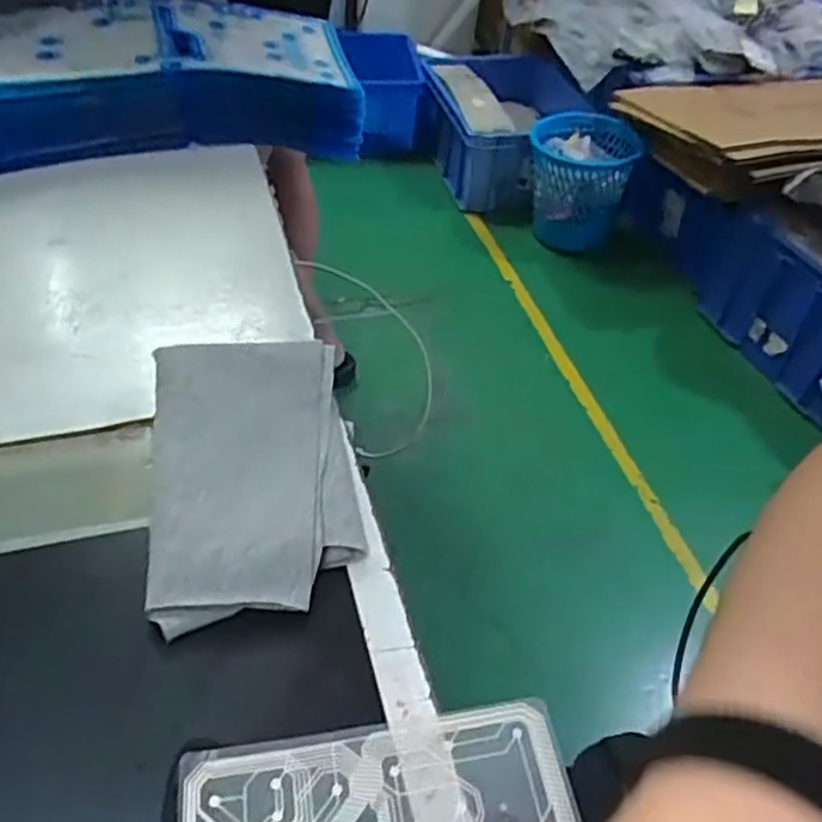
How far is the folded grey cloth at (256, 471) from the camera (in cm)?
31.6
